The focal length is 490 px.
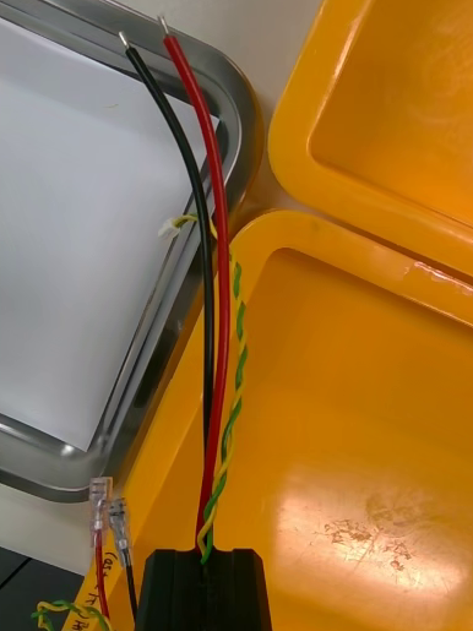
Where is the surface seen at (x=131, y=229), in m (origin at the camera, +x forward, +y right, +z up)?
(0.255, -0.056, 0.045)

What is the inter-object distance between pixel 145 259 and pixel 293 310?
8.6 cm

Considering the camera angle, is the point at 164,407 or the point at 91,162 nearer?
the point at 164,407

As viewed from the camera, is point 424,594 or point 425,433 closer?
point 425,433

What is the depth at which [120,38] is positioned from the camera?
204mm

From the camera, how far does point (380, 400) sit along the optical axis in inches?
11.33

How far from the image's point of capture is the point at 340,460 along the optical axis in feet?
0.99

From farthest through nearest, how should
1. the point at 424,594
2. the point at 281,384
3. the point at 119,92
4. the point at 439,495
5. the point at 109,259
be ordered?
the point at 424,594 → the point at 439,495 → the point at 281,384 → the point at 109,259 → the point at 119,92

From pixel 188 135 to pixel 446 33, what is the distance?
126mm

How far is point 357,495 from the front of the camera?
12.19 inches

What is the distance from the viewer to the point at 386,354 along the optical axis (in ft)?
0.91

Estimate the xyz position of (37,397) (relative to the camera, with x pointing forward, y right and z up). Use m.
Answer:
(0.290, -0.123, -0.051)

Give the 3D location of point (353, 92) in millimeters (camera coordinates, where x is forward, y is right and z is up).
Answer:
(236, 55, 106)

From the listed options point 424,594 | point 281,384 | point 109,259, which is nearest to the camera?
point 109,259

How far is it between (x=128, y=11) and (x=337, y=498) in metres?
0.29

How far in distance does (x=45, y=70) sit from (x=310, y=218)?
0.15 meters

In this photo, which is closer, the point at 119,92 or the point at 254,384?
the point at 119,92

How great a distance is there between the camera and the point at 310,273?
0.867ft

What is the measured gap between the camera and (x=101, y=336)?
0.28 m

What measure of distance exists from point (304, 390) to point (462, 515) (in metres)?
0.14

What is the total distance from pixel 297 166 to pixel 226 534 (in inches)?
9.76

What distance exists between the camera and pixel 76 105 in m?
0.24

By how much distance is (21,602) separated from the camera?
0.75 meters
